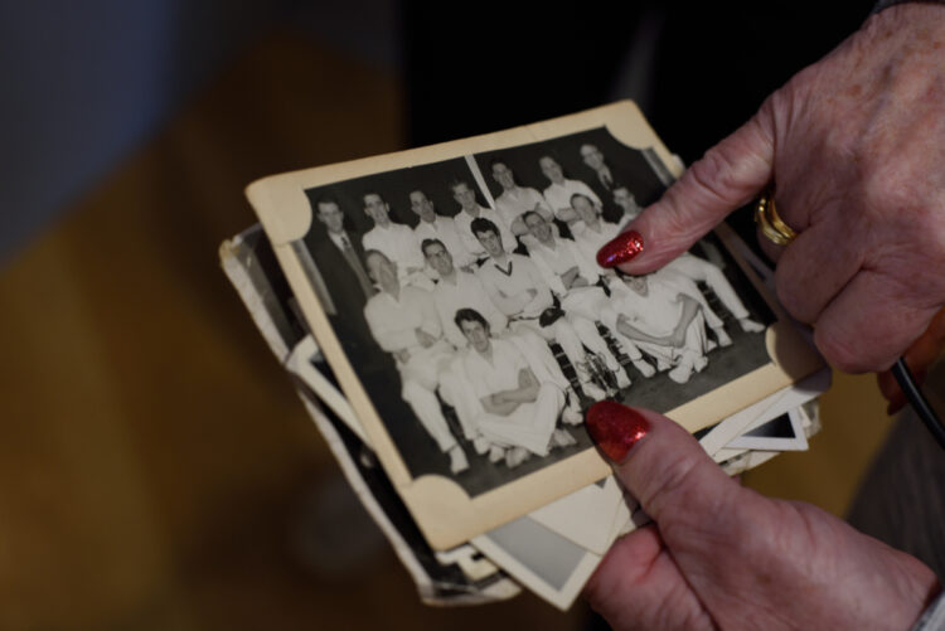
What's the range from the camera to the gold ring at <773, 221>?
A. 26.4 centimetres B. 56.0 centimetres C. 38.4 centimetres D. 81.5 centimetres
C.
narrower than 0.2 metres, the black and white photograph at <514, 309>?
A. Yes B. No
A.
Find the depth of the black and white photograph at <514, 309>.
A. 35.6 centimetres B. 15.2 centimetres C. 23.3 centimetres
A.
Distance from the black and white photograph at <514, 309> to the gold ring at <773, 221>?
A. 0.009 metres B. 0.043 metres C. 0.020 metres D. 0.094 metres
D.
